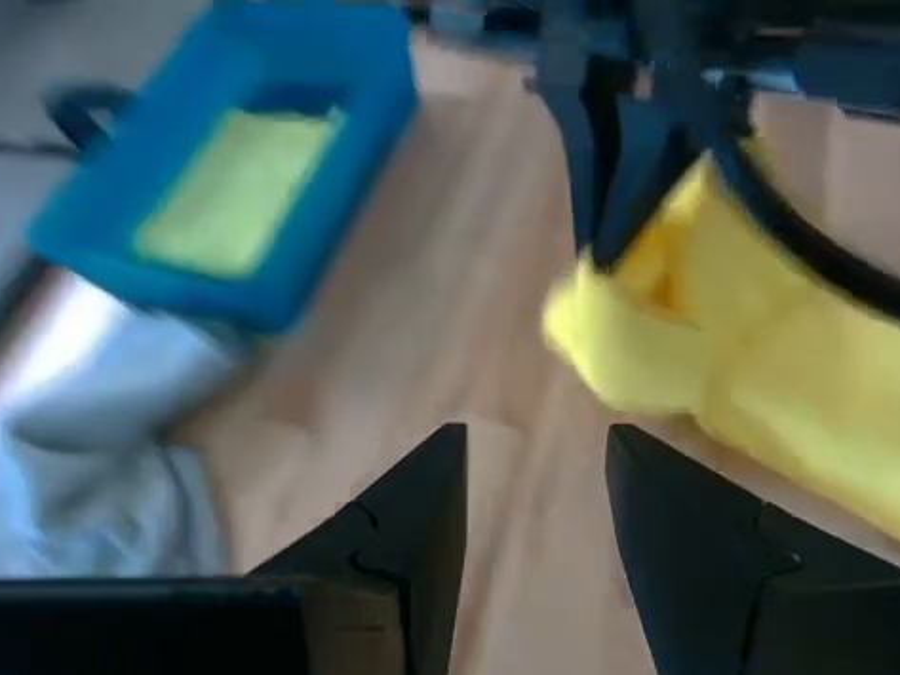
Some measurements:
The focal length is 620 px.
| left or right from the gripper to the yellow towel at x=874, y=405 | Right. |
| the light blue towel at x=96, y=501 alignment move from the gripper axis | Left 9 inches and down 5 inches. |
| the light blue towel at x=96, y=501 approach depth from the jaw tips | 7 inches. |
